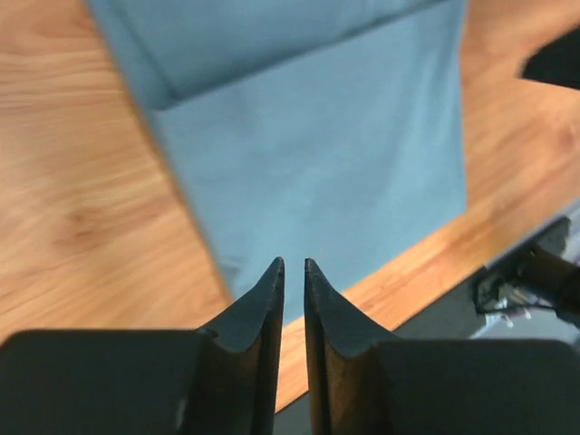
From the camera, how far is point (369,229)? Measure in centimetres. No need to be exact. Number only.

33

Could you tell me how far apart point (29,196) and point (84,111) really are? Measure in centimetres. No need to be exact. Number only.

6

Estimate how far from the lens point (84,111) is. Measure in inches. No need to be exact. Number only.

8

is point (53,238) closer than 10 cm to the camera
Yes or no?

no

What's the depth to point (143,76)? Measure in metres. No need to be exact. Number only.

0.20

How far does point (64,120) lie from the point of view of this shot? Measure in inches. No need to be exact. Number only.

8

